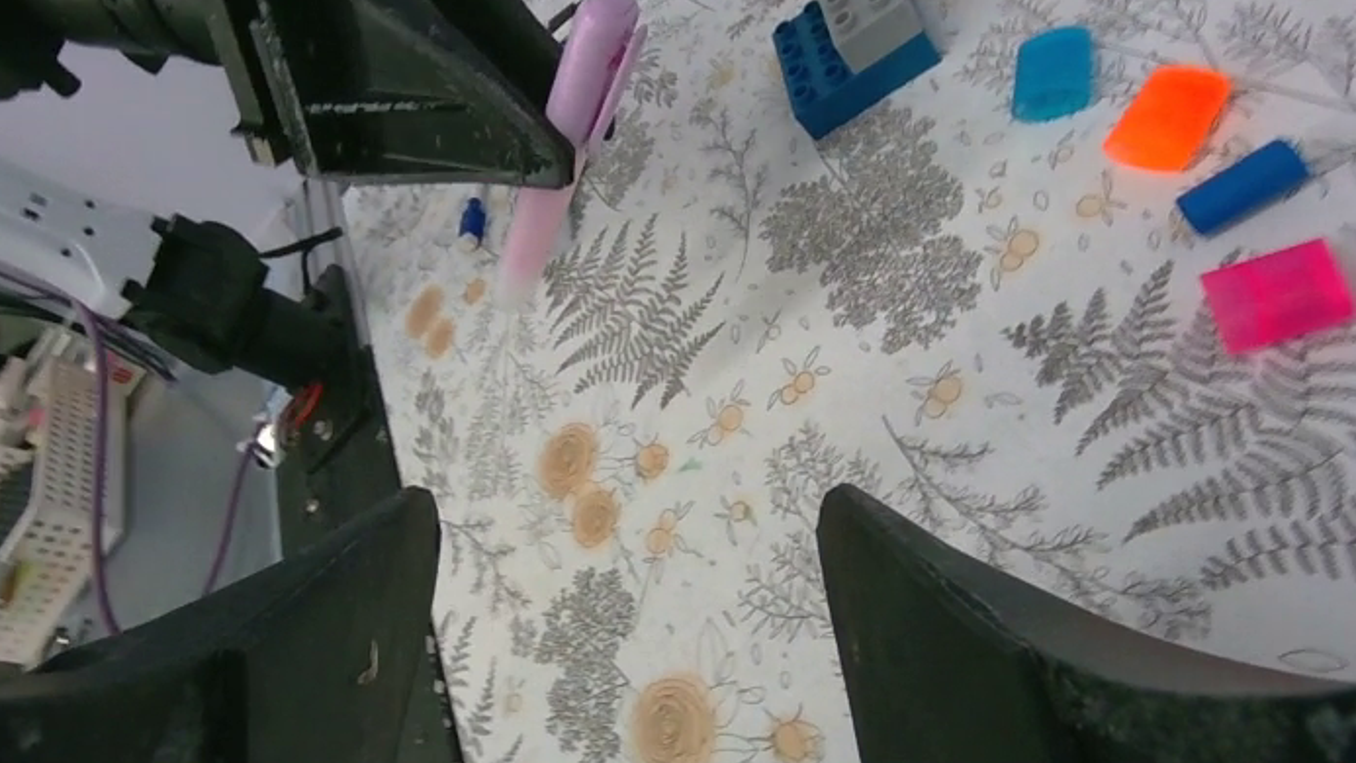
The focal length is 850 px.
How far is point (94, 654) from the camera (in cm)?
7.7
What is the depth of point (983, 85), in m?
0.344
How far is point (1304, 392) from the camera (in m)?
0.230
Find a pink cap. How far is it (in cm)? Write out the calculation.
Pixel: (1278, 296)
Opposite edges: (1268, 255), (1293, 338)
Size in pixels = √((1293 − 1268)² + (338 − 255)²) = 87 px
Physical size ≈ 2.5 cm
Distance from the camera = focal length × physical size / size in pixels = 850 × 2.5 / 87 = 24.4 cm
